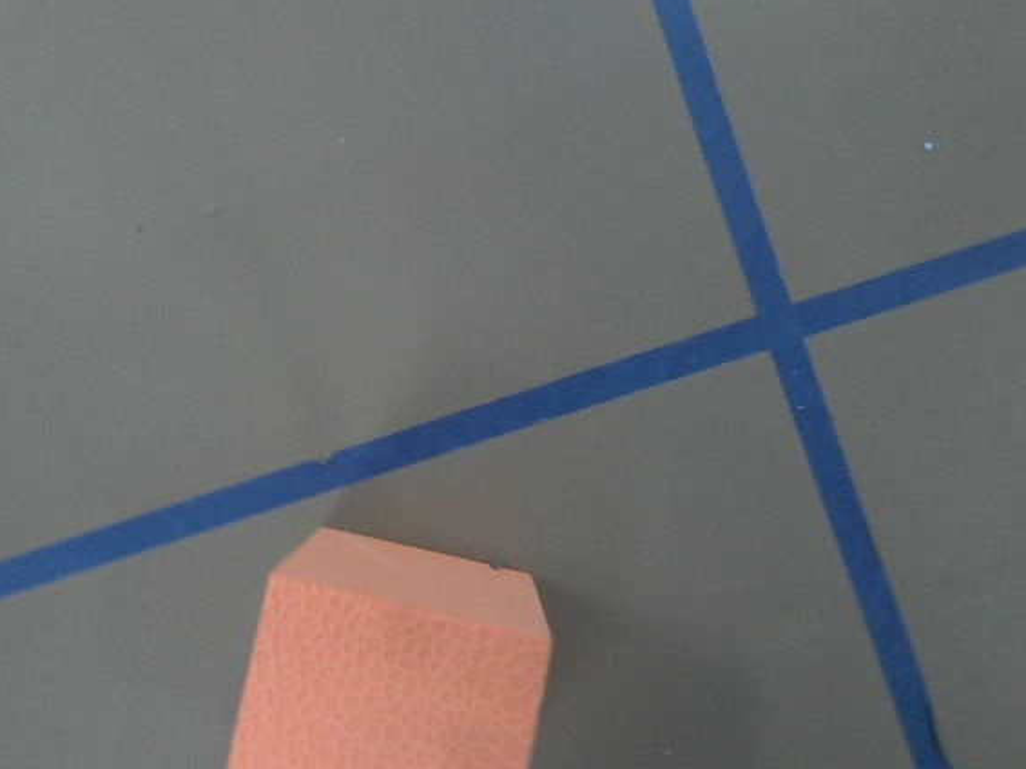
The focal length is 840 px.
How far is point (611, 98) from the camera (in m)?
0.239
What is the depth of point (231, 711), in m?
0.236
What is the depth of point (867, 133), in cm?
23.7
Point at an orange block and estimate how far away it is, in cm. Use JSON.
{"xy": [401, 659], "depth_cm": 17.1}
